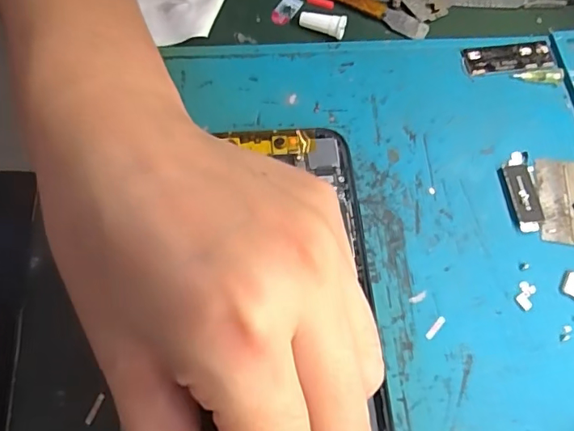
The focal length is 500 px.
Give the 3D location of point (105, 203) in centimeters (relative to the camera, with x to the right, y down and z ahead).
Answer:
(-4.9, -0.4, 13.2)

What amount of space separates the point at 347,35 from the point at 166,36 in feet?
0.295

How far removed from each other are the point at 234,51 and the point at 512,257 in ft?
0.506

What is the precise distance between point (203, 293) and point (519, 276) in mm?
144

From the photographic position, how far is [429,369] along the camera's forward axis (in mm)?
197

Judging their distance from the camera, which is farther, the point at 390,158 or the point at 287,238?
the point at 390,158

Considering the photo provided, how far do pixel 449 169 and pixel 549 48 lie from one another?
0.289ft

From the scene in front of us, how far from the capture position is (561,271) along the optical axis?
212 millimetres

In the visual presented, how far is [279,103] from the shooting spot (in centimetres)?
22.7

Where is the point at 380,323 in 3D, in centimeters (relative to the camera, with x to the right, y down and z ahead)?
(3.6, 4.0, 20.1)

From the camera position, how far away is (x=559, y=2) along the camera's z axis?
261 mm

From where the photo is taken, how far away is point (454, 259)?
8.28 inches

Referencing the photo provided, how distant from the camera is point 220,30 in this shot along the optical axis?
9.30 inches

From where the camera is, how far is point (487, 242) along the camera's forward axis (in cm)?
21.4

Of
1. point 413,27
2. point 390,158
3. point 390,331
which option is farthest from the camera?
point 413,27

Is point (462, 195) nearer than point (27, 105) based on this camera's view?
No

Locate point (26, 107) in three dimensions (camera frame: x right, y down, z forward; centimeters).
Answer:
(-8.2, -3.4, 14.9)

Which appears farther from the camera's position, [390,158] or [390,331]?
[390,158]

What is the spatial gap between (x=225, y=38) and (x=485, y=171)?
137 millimetres

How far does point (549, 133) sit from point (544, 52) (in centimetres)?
4.5

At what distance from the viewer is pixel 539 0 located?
0.260m

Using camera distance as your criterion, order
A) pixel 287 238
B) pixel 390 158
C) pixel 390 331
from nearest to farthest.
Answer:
1. pixel 287 238
2. pixel 390 331
3. pixel 390 158

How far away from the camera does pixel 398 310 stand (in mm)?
203
